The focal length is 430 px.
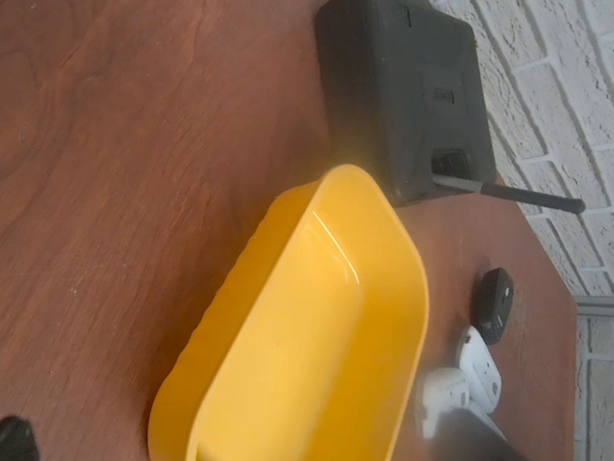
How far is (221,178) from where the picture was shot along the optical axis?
311 millimetres

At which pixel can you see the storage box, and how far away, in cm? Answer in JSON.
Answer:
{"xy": [300, 385], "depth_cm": 36.0}

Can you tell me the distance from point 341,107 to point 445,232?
0.258 metres

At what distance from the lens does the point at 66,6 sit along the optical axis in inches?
8.99

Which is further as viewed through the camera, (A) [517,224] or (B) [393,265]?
(A) [517,224]

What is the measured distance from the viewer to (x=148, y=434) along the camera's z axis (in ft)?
0.825

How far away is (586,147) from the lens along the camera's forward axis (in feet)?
2.331

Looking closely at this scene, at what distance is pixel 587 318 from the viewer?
99.5cm

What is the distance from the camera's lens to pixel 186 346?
0.267m

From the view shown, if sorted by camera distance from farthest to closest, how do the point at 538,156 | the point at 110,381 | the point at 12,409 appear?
the point at 538,156 → the point at 110,381 → the point at 12,409

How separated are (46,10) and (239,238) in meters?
0.190

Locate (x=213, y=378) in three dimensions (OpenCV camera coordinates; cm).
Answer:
(-5.1, 7.1, 22.6)

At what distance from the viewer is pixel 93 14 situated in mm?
241

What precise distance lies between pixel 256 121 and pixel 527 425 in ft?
2.110

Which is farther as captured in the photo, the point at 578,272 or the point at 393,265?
the point at 578,272

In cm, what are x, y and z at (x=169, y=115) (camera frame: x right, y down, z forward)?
(-9.7, -7.5, 28.0)

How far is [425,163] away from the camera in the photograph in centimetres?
41.5
